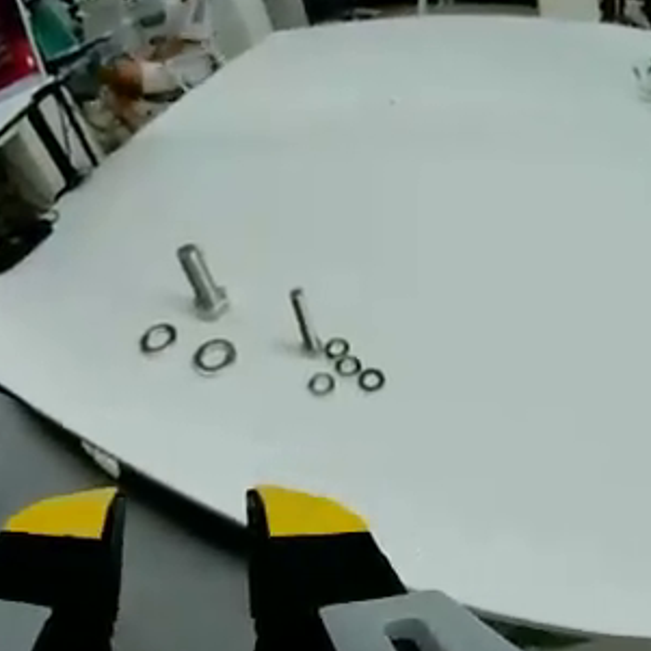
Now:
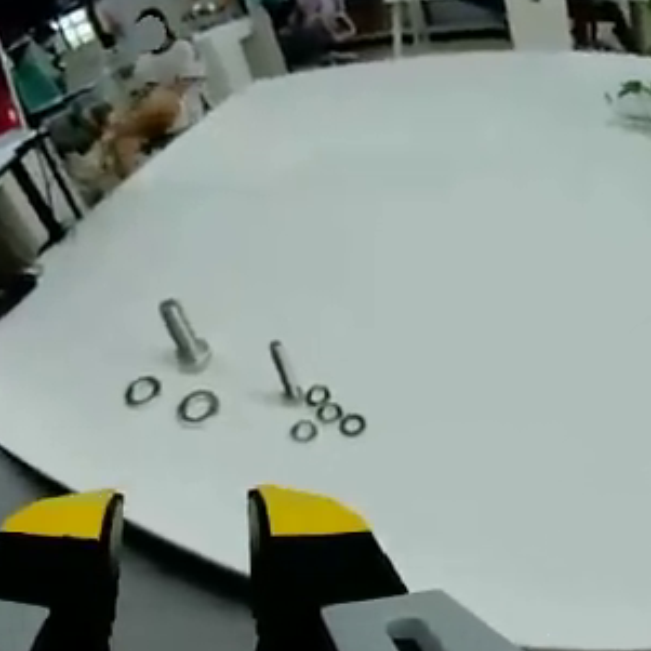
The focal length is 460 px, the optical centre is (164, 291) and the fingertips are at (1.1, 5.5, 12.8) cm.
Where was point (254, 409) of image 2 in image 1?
[271, 360]
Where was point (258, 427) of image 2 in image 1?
[275, 377]
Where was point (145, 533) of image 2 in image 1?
[154, 484]
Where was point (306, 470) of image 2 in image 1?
[321, 426]
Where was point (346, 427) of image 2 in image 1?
[364, 381]
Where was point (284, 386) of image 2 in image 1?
[303, 336]
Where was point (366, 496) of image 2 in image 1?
[377, 459]
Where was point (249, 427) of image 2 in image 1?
[266, 377]
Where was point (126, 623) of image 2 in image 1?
[133, 593]
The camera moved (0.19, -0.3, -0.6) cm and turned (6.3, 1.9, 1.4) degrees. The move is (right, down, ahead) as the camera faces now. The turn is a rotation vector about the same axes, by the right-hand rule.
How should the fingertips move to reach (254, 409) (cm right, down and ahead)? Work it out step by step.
In image 1: (271, 360)
Lens distortion: small
Without the rotation = (271, 360) rotated by (-6.3, -1.9, -1.4) degrees = (260, 410)
Disparity in x = 260 − 254 = 6 px, too small to triangulate
Depth by eye ≈ 34.2 cm
Right of the camera ≈ 6.9 cm
Down from the camera ≈ 9.2 cm
Offset = (right, down, depth) − fingertips = (6.9, 9.2, 34.2) − (1.1, 5.5, 12.8) = (5.8, 3.7, 21.4) cm
Is that point where the fingertips would close? no
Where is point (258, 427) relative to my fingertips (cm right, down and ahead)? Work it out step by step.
In image 1: (275, 377)
Lens distortion: small
Without the rotation = (275, 377) rotated by (-6.3, -1.9, -1.4) degrees = (264, 427)
Disparity in x = 264 − 258 = 6 px, too small to triangulate
Depth by eye ≈ 32.8 cm
Right of the camera ≈ 7.0 cm
Down from the camera ≈ 10.2 cm
Offset = (right, down, depth) − fingertips = (7.0, 10.2, 32.8) − (1.1, 5.5, 12.8) = (5.9, 4.7, 20.0) cm
Is that point where the fingertips would close? no
